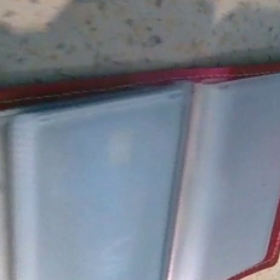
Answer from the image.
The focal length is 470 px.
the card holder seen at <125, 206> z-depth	14.7 centimetres.
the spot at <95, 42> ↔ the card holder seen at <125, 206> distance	5.1 centimetres.
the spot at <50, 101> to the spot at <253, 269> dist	14.5 centimetres.
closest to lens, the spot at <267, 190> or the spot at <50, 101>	The spot at <50, 101>.
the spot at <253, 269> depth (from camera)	22.4 centimetres.
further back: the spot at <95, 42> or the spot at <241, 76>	The spot at <241, 76>.
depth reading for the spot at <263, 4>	17.2 centimetres.
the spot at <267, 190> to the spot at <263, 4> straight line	7.8 centimetres.
